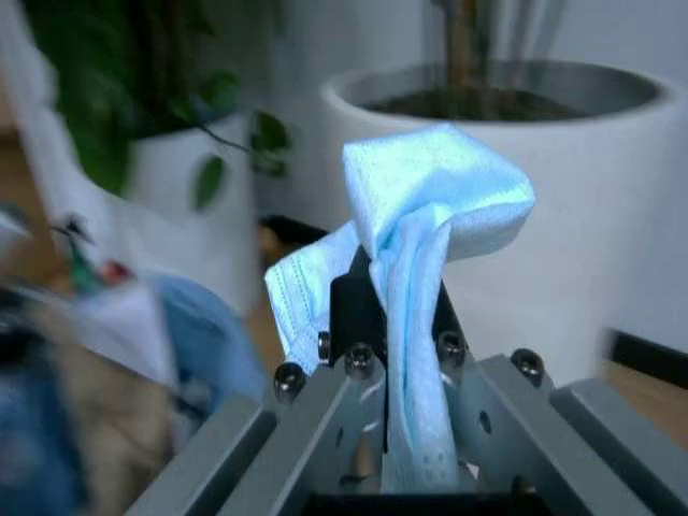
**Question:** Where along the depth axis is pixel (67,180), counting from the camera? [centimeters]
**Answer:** Around 99.4 centimeters.

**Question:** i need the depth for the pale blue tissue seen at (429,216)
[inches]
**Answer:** Around 4.7 inches.

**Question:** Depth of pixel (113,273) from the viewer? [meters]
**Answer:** Around 1.070 meters.

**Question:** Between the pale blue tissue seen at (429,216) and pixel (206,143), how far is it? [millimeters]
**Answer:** Around 748 millimeters.

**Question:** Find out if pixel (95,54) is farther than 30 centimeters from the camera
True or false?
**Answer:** True.

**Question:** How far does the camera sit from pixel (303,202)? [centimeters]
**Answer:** Around 120.9 centimeters.

